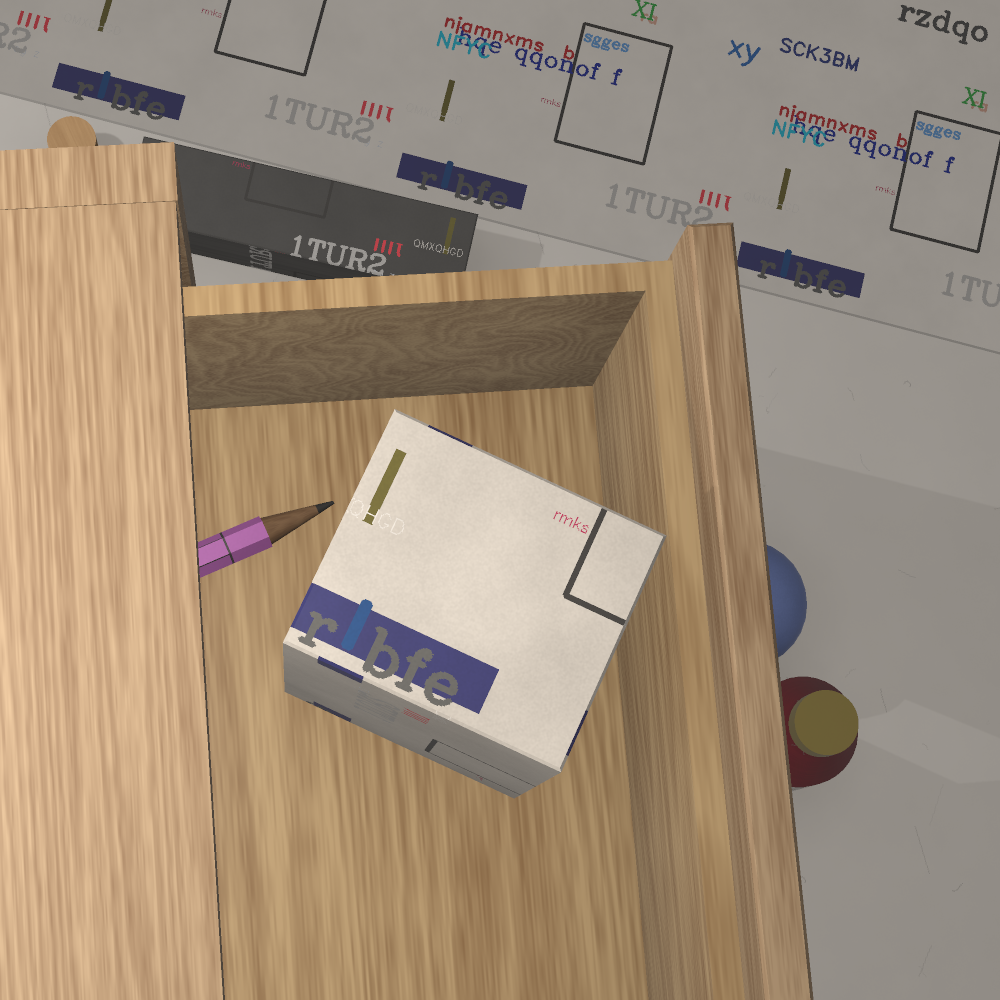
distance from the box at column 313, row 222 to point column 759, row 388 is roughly 256 millimetres
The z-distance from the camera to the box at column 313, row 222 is 1189 millimetres.
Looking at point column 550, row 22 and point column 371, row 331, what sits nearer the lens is point column 371, row 331.
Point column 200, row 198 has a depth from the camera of 1186 millimetres.
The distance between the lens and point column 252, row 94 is 2148 millimetres.
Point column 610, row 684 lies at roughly 705 millimetres from the camera.
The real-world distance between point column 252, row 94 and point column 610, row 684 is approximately 1531 millimetres.
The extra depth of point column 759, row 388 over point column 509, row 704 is 663 millimetres.
